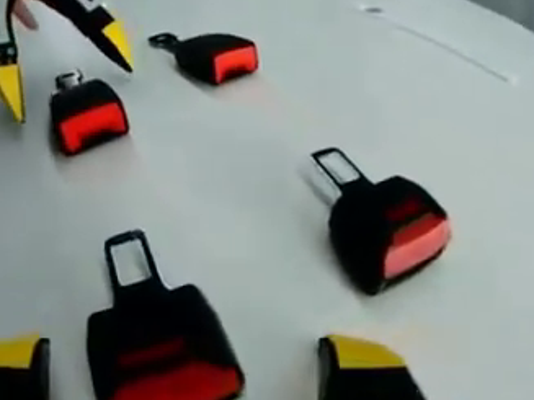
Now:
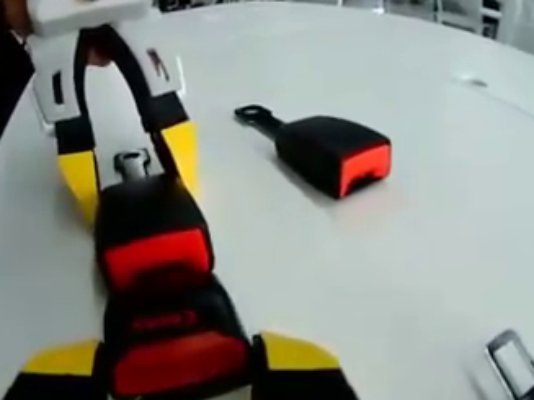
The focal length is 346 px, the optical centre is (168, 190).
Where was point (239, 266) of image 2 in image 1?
[144, 131]
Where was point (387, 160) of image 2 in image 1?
[254, 58]
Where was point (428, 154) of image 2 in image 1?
[304, 58]
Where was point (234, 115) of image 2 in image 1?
[148, 41]
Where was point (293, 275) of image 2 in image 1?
[180, 131]
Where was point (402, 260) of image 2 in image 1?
[263, 119]
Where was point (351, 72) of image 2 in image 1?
[257, 4]
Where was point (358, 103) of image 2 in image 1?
[254, 27]
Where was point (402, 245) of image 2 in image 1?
[265, 111]
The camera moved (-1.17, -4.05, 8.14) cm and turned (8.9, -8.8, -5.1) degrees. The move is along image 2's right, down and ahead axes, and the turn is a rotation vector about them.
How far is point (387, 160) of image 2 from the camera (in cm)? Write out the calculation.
Same point in image 1: (254, 58)
Lens distortion: too large to triangulate
Depth ≈ 17.8 cm
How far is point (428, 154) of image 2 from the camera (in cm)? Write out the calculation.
Same point in image 1: (304, 58)
Lens distortion: too large to triangulate
Depth ≈ 20.7 cm
